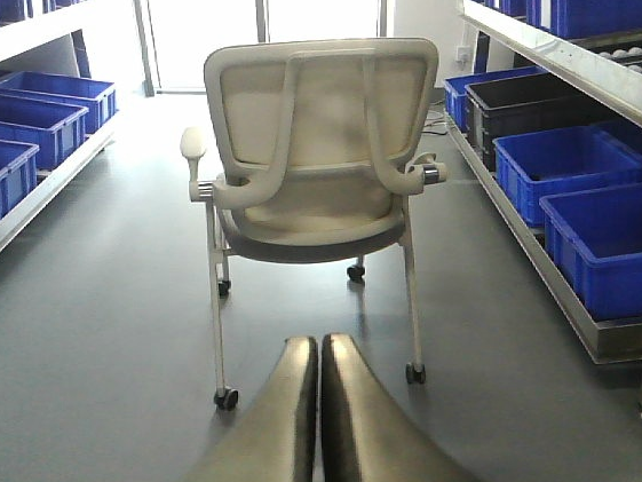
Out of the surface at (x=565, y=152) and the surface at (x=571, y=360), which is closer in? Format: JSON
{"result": "surface at (x=571, y=360)"}
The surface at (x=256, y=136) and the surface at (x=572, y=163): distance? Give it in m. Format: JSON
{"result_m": 1.39}
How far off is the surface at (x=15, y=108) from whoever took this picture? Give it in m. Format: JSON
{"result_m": 2.50}
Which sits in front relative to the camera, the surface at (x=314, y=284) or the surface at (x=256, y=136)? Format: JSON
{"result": "surface at (x=256, y=136)"}
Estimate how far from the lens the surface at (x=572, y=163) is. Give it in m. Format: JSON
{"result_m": 2.04}
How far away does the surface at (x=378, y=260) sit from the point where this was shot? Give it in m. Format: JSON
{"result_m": 2.05}
